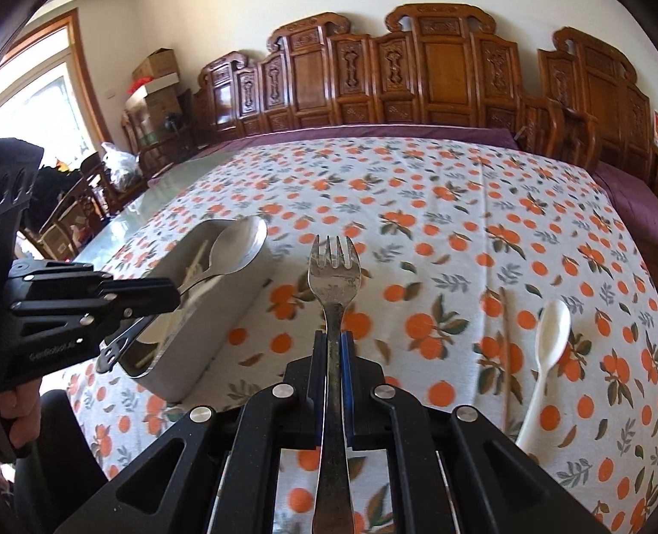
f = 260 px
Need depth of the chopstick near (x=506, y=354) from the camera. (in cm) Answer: Roughly 17.0 cm.
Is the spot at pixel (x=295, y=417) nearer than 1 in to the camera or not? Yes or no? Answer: No.
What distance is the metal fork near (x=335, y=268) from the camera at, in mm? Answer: Roughly 147 mm.
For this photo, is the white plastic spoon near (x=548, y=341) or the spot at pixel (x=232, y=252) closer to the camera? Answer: The white plastic spoon near (x=548, y=341).
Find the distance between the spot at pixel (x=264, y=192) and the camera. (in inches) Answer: Roughly 18.6 in.
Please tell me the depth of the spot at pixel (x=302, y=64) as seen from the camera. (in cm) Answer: Roughly 112.0 cm.
